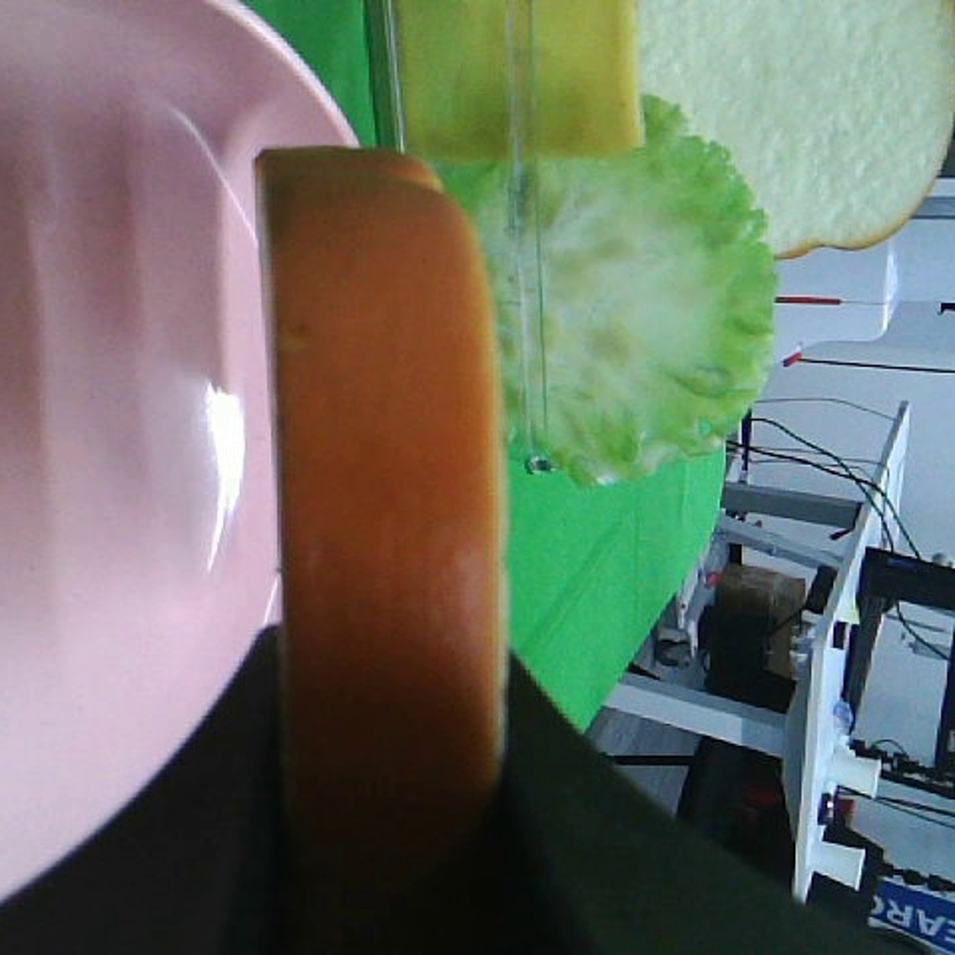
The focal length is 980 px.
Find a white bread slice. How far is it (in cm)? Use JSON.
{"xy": [389, 453], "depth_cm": 7.5}
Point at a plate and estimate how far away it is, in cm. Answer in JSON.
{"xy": [8, 523], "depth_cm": 18.8}
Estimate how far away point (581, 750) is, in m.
0.09
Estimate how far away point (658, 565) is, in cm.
60.1
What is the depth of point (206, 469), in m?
0.23
